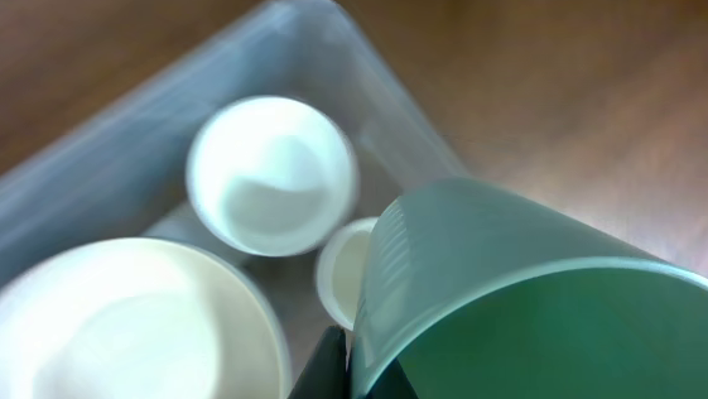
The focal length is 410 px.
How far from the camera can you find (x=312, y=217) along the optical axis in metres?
0.352

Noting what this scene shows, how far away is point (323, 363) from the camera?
0.240 ft

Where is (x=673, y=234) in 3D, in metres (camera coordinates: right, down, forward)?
(0.369, 0.040, 0.465)

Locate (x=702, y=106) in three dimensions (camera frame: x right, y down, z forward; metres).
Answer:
(0.429, -0.114, 0.496)

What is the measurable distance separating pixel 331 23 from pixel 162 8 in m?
0.202

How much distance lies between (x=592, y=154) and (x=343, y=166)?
0.302 meters

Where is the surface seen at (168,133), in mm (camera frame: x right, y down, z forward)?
(-130, -46, 287)

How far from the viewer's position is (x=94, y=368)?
0.307 metres

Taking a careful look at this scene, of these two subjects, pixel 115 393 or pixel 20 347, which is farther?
pixel 115 393

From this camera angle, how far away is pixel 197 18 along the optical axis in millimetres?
380

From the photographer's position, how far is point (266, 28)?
0.262 meters

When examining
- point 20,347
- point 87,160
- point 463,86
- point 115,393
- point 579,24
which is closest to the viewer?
point 87,160

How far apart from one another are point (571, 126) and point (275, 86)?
1.064ft

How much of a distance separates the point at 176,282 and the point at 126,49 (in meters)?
0.213

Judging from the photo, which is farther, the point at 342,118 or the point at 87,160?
the point at 342,118

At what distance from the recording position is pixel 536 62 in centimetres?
45.2

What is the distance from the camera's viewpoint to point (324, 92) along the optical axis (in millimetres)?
356

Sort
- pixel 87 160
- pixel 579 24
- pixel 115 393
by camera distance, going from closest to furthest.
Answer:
pixel 87 160, pixel 115 393, pixel 579 24

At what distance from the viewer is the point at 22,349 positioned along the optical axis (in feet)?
0.925

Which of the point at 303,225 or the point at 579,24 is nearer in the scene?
the point at 303,225

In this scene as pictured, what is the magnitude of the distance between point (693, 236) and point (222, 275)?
0.522 metres

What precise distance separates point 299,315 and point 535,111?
0.327m

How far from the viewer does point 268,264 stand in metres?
0.366
